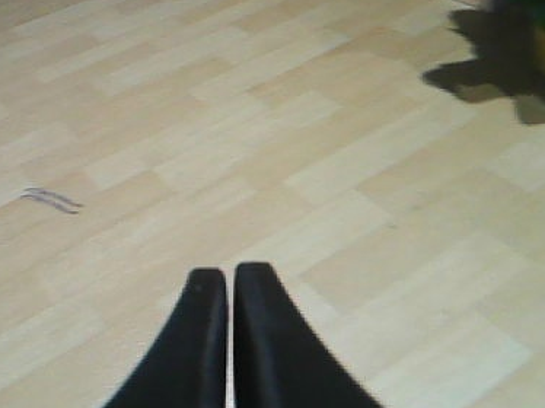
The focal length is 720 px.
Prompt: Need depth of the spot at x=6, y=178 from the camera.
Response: 1741mm, roughly.

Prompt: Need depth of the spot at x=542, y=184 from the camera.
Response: 1533mm, roughly.

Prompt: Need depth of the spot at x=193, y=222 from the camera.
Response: 1549mm, roughly.

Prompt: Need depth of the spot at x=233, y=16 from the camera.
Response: 2287mm, roughly.

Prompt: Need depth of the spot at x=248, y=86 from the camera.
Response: 1954mm, roughly.

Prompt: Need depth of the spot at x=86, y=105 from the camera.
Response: 1961mm, roughly.

